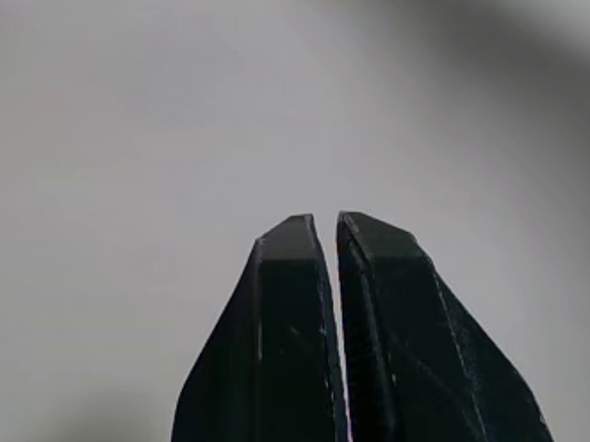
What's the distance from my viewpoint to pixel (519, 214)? approximately 20.9cm
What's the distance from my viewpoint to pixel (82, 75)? approximately 23.3cm
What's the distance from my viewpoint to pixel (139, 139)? approximately 21.0cm
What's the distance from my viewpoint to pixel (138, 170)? approximately 19.9cm
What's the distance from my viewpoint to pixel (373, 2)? approximately 30.6cm
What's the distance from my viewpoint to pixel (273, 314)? approximately 7.2cm
